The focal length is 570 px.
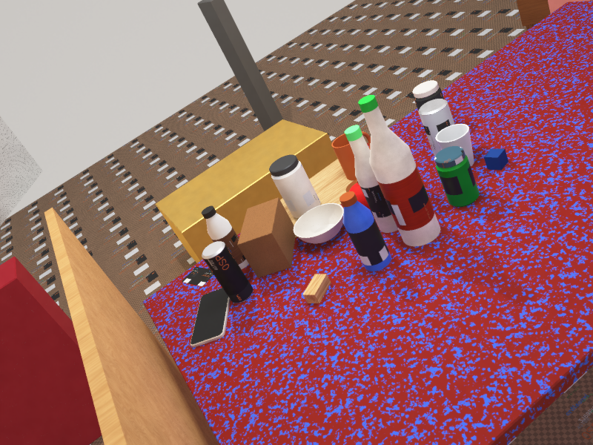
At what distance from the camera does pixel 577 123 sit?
3.887ft

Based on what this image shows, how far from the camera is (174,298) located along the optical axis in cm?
132.6

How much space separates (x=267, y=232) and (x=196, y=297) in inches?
9.94

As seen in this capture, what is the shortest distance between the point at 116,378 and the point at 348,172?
0.85 m

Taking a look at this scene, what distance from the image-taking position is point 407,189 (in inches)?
40.15

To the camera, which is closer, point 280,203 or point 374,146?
point 374,146

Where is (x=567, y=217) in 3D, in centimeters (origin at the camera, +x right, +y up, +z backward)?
(46.4, 0.8, -97.2)

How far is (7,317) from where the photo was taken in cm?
188.9

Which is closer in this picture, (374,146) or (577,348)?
(577,348)

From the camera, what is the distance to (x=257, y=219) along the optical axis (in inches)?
48.80

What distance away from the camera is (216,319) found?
1.17m

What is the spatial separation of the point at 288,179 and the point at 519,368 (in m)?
0.68

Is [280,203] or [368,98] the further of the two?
[280,203]

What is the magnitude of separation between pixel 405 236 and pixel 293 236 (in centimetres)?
29.7

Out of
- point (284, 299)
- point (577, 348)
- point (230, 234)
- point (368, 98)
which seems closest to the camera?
point (577, 348)

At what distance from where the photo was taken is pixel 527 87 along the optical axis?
1.40 m

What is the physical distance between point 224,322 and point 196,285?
206 millimetres

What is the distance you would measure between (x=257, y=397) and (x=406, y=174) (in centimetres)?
46.3

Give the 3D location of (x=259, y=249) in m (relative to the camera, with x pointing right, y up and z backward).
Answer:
(-0.077, -0.057, -1.193)

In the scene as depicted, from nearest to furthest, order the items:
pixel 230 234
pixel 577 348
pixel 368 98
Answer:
1. pixel 577 348
2. pixel 368 98
3. pixel 230 234

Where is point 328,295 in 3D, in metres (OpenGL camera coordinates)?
(0.060, -0.140, -1.086)

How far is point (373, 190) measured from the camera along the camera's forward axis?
3.640 ft

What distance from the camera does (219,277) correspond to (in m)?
1.16
